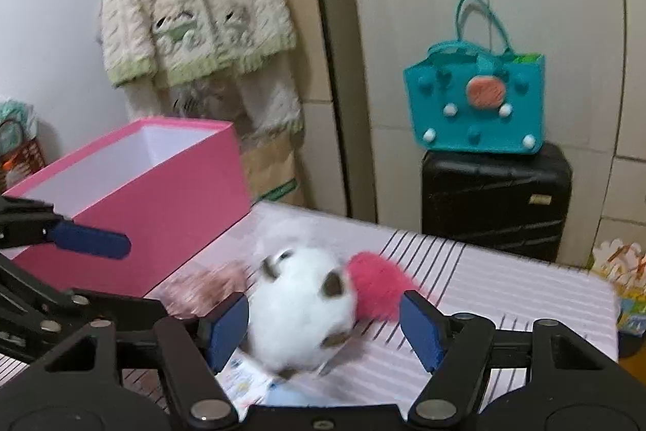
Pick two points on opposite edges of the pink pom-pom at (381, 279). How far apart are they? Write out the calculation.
True size ≈ 4.7 cm
Edges: (380, 319), (382, 257)
Size in pixels = sqrt((382 - 380)^2 + (319 - 257)^2) = 62 px
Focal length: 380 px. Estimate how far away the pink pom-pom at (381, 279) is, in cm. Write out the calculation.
Depth = focal length * true size / size in pixels = 380 * 4.7 / 62 = 28.8 cm
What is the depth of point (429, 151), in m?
0.849
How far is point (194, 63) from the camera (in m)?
0.904
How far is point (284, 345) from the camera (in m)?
0.224
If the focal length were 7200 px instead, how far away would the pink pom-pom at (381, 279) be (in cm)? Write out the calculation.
Depth = focal length * true size / size in pixels = 7200 * 4.7 / 62 = 545.8 cm
